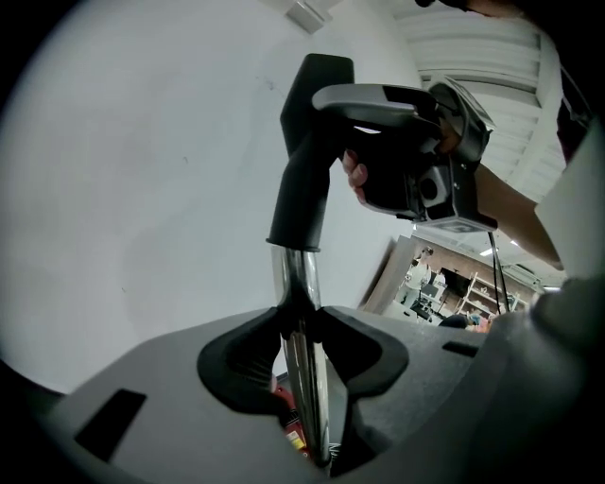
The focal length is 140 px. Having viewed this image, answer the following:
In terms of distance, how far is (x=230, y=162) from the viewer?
20.1 cm

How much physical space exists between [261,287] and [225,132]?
1.072 feet

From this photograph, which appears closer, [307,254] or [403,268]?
[307,254]

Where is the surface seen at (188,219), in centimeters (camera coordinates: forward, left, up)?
(19.1, 18.1, 3.4)

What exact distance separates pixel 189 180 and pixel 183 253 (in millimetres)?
121

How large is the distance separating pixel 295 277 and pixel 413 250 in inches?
40.16

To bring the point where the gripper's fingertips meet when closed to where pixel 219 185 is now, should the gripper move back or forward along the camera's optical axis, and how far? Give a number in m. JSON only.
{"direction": "forward", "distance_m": 0.095}

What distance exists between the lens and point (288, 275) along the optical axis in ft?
0.336

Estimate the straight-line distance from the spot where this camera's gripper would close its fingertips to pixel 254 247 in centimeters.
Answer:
20.9

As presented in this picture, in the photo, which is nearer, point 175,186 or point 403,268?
point 175,186

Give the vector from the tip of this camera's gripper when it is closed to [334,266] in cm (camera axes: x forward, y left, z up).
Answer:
(40.1, -11.0, -4.0)

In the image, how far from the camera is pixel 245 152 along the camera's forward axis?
0.688 ft

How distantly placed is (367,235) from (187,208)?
2.085 feet

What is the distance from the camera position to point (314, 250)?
0.107 meters

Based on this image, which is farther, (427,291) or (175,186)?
(427,291)

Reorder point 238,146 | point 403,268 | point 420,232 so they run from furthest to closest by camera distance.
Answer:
point 420,232, point 403,268, point 238,146

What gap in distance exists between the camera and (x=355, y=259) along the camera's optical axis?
612mm

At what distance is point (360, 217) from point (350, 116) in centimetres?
46.9

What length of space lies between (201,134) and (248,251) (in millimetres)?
223

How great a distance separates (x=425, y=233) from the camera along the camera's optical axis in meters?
4.939

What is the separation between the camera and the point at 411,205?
0.121m

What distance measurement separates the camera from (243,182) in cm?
22.7

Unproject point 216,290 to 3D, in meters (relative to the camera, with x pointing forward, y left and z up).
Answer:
(0.261, 0.176, -0.104)

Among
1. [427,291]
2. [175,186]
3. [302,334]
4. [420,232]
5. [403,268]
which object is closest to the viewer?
[302,334]

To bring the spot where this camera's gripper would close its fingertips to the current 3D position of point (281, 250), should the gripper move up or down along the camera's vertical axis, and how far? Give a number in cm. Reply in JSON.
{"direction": "up", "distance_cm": 4.6}

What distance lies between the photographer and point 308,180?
3.60 inches

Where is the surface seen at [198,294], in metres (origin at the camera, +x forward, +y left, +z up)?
(0.237, 0.205, -0.107)
